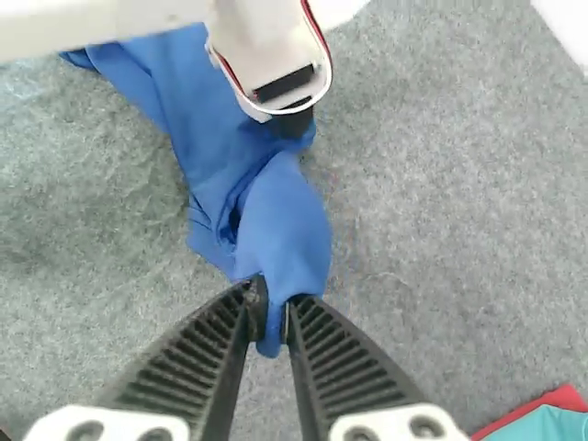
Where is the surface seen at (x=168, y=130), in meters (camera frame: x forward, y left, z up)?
(0.288, 0.085, 0.060)

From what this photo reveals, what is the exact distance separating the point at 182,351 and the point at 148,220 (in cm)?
22.5

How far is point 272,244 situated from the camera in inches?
5.50

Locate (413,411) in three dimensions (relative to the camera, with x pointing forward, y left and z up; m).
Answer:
(0.075, -0.022, -0.035)

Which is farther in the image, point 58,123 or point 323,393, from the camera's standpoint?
point 58,123

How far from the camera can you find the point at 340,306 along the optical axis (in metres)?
0.33

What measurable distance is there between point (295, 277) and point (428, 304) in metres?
0.24

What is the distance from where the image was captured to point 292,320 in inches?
4.44

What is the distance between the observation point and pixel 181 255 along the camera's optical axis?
0.31 meters

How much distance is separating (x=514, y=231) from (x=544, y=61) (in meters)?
0.17

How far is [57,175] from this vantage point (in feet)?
0.97

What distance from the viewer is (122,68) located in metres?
0.28

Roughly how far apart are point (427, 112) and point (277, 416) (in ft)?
0.91

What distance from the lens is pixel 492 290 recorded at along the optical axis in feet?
1.17

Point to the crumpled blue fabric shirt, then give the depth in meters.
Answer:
(241, 175), 0.279 meters

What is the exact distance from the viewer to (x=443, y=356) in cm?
33.8

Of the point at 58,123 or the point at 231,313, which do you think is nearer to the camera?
the point at 231,313
